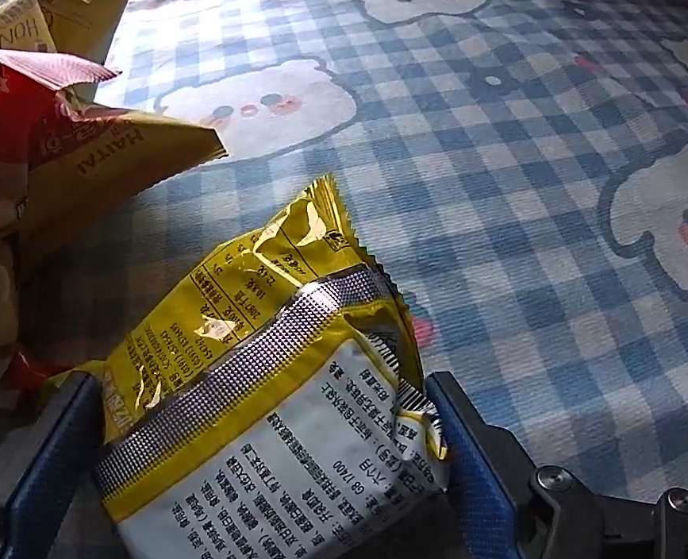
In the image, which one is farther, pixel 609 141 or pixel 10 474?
pixel 609 141

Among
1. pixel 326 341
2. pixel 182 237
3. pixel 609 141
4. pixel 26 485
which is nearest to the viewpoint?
pixel 26 485

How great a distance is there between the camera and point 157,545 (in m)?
0.08

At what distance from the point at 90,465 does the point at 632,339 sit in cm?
16.6

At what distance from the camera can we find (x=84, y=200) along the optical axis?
152 mm

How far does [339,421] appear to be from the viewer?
0.09m

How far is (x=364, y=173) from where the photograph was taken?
7.67 inches

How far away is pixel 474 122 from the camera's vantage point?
0.695ft

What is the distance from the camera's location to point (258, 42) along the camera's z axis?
0.870ft

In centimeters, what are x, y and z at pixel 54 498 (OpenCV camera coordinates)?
(-5.3, 4.3, 7.5)

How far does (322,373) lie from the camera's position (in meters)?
0.10

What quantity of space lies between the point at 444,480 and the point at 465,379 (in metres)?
0.06

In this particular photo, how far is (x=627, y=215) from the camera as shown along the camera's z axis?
0.580 ft

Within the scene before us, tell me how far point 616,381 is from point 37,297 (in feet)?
0.69

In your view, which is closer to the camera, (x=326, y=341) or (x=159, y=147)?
(x=326, y=341)

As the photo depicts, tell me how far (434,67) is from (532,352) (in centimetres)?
16.3

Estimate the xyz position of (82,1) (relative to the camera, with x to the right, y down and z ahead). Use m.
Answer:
(-0.114, -0.126, 0.172)

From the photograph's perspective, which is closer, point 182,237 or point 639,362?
point 639,362

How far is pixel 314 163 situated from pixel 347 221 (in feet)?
0.28

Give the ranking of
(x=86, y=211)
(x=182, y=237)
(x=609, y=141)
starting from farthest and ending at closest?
(x=609, y=141)
(x=182, y=237)
(x=86, y=211)

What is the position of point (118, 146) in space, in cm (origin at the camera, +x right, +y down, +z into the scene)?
(-7.6, -4.6, 15.0)

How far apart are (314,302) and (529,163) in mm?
136

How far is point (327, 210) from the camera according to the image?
0.412 ft
